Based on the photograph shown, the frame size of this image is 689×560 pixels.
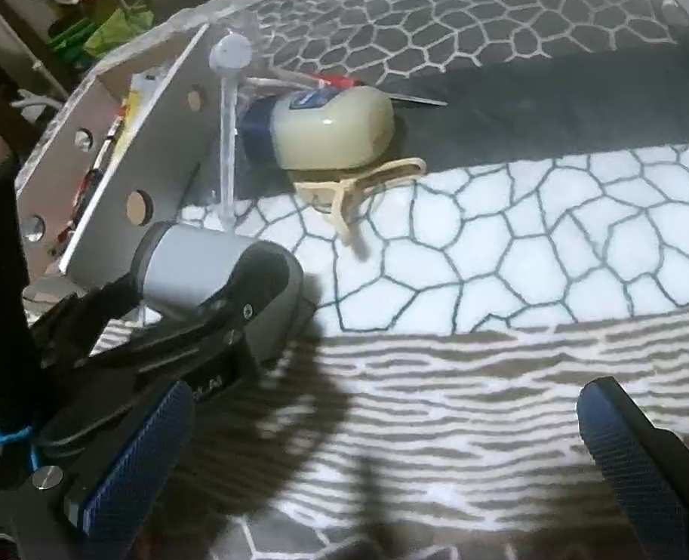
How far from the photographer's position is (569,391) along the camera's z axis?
16.8cm

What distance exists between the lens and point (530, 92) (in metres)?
0.25

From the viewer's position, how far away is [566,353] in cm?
17.5

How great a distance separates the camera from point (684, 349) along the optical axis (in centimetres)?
15.2

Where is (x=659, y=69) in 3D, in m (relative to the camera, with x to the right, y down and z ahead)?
(0.194, -0.129, 0.218)

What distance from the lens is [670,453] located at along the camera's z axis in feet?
0.23

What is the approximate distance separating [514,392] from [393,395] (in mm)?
52

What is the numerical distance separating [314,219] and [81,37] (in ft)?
5.80

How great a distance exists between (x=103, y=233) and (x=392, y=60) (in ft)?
0.79

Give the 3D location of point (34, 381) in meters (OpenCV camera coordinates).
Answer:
(-0.104, 0.036, 0.128)

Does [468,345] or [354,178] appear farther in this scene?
[354,178]

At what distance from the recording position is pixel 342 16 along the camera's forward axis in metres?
0.39

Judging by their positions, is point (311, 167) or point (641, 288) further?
point (311, 167)

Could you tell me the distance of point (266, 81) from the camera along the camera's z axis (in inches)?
10.54

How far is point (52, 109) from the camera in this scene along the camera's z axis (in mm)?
1242

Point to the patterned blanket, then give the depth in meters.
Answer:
(548, 269), 0.196 meters

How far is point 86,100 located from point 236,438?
399 millimetres

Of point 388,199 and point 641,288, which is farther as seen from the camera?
point 388,199
